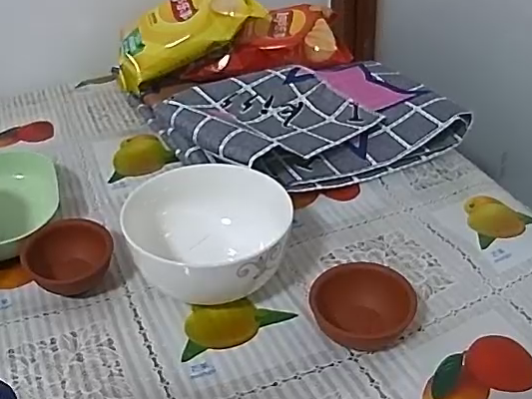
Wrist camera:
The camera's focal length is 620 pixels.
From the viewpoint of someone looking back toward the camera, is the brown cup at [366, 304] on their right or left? left
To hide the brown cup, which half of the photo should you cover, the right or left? right
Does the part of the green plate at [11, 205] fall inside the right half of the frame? no
